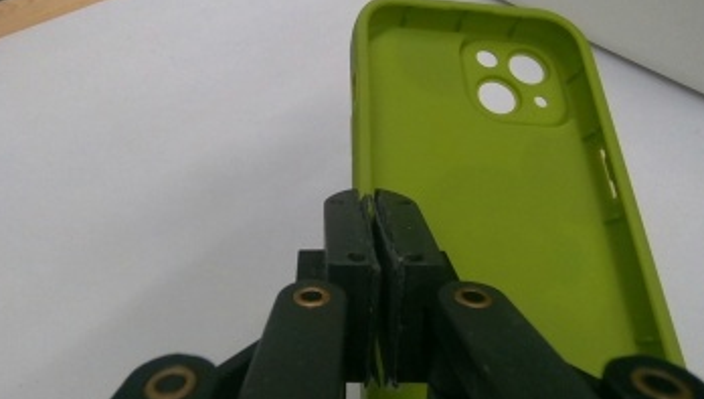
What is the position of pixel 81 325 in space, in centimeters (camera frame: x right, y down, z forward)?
(-11.5, 5.4, 17.9)

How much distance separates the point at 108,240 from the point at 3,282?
0.047m

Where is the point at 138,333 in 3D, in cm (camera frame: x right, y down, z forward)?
(-9.0, 5.6, 17.8)

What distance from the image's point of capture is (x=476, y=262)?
101 millimetres

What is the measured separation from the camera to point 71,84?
268mm

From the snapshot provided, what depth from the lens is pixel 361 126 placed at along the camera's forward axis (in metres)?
0.101

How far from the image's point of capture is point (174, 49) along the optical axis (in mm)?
294

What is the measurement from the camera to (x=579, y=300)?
0.101m

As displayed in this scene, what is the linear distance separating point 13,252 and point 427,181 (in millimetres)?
201

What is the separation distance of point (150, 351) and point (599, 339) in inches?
6.29

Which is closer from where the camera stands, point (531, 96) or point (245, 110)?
point (531, 96)

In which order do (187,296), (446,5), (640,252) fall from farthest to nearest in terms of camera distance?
(187,296) → (446,5) → (640,252)

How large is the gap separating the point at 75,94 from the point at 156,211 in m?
0.113

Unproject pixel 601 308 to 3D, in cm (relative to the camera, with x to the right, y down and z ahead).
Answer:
(5.5, 2.4, 10.1)

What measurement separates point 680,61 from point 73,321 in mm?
366

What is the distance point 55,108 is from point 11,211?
0.077 metres

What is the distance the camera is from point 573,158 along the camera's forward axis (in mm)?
118

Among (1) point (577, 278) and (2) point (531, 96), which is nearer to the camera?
(1) point (577, 278)

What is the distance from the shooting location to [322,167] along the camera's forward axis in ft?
0.788

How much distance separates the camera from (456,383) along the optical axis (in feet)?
0.220

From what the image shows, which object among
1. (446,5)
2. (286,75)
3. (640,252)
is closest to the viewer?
(640,252)

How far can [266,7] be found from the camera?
0.332 m
